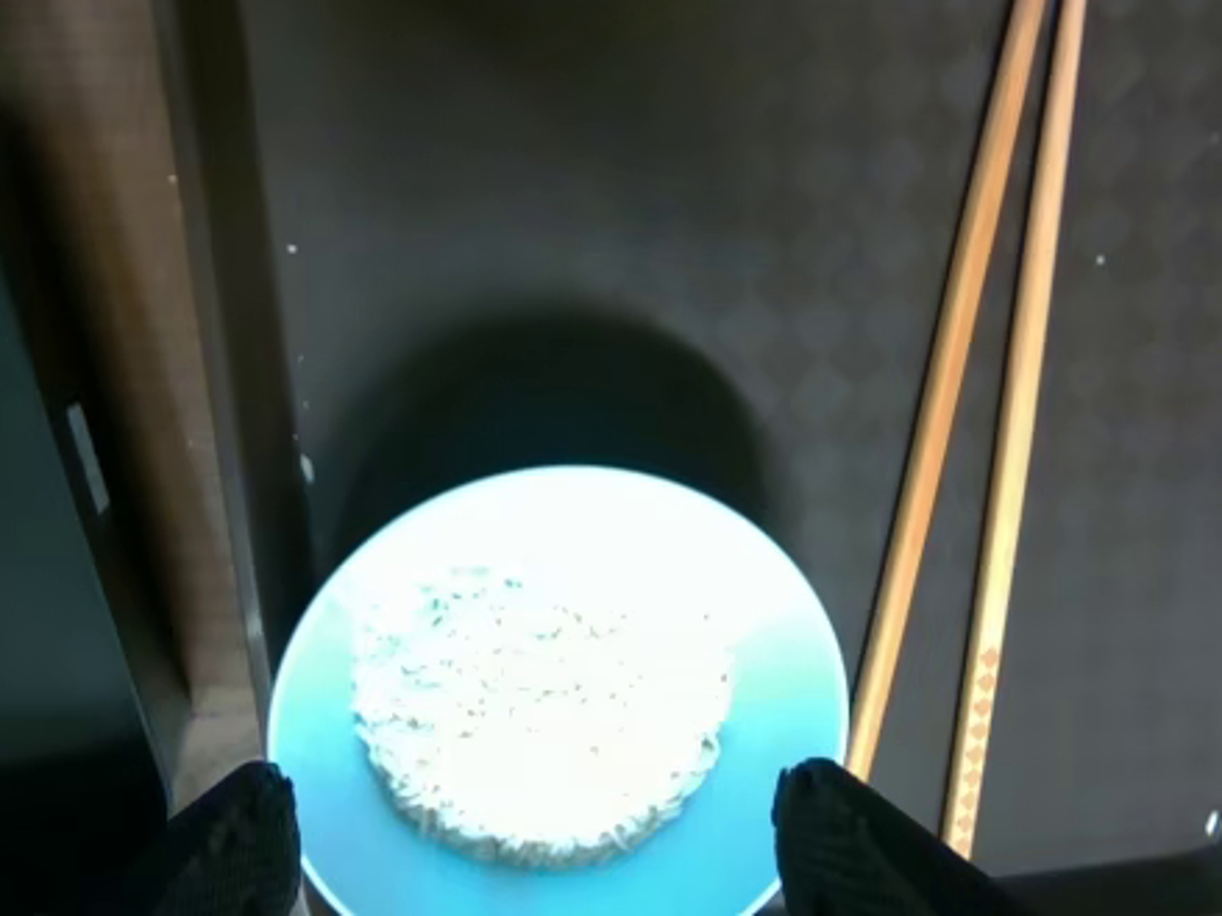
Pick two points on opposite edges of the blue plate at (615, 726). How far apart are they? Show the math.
Actual size ≈ 12.3 cm
Edge pixels: (268, 726), (844, 726)
Size in pixels = 844 − 268 = 576 px
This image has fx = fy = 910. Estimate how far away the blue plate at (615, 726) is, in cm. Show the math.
Depth = focal length × actual size / size in pixels = 910 × 12.3 / 576 = 19.4 cm
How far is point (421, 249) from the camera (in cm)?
20.4
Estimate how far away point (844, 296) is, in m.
0.22
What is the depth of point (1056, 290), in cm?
22.0
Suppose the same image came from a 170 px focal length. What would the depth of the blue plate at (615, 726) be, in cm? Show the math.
Depth = focal length × actual size / size in pixels = 170 × 12.3 / 576 = 3.6 cm
